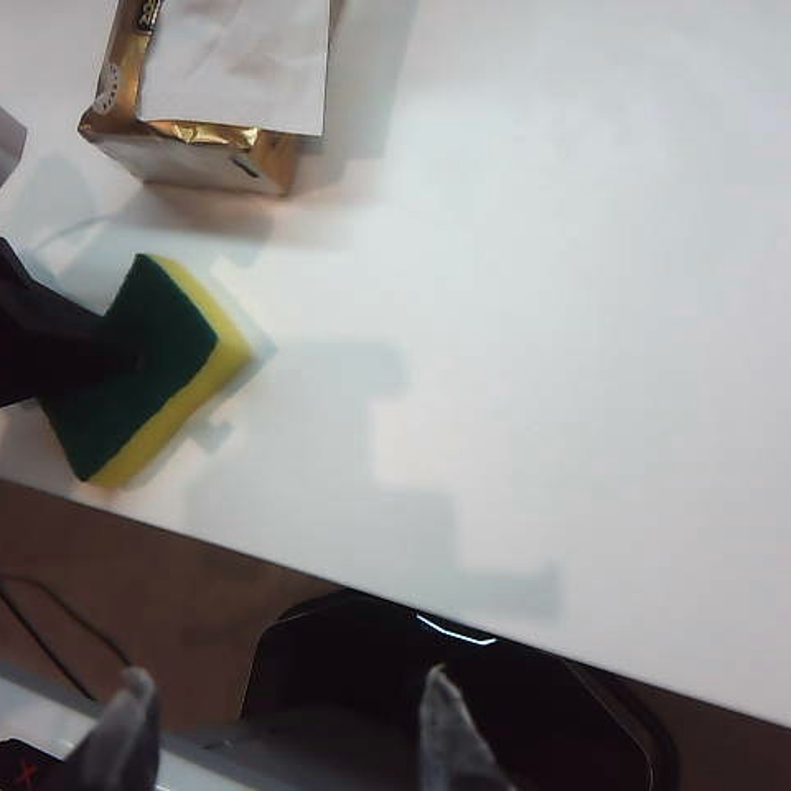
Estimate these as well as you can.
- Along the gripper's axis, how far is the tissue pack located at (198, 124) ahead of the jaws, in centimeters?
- 29.3cm.
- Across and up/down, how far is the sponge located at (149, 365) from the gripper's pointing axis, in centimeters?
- 10.2cm to the left and 9.9cm down.
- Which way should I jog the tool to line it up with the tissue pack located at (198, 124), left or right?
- Left.
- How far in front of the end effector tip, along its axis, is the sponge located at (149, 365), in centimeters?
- 25.7cm.
